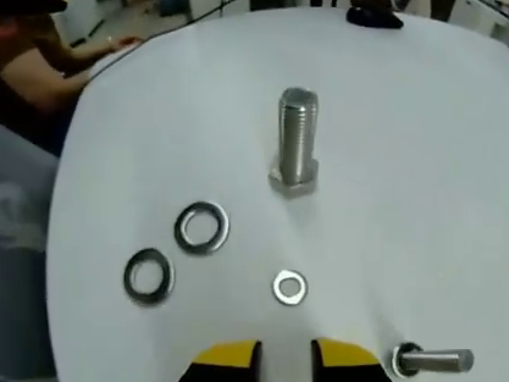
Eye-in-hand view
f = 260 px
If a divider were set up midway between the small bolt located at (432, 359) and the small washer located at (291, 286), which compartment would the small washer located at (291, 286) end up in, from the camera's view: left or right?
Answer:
left
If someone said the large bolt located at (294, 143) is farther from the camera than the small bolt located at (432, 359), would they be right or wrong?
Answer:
right
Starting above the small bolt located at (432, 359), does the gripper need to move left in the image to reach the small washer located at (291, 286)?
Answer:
yes
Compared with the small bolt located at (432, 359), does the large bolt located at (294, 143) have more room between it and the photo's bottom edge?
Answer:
yes
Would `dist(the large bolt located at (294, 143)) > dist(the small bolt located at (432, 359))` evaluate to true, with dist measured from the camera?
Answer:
yes
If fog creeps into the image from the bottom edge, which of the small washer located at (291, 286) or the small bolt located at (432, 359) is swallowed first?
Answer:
the small bolt
